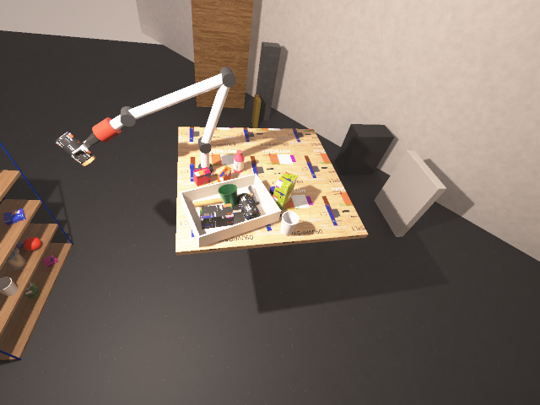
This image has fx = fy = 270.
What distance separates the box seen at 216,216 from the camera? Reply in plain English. The picture puts the box seen at 216,216 at a depth of 113 cm.
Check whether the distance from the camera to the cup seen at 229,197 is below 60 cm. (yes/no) No
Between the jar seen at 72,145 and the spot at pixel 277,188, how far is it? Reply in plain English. The segment joining the spot at pixel 277,188 and the jar seen at 72,145 has a length of 86 cm.
